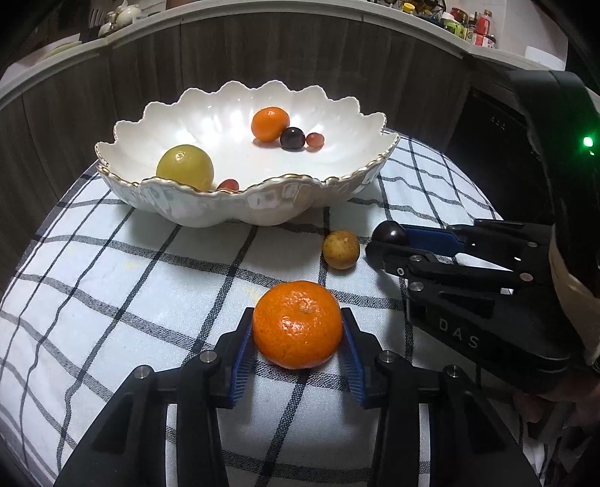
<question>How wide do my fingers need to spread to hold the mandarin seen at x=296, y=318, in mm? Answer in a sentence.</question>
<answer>In reality, the mandarin seen at x=296, y=318 is 41 mm wide.</answer>
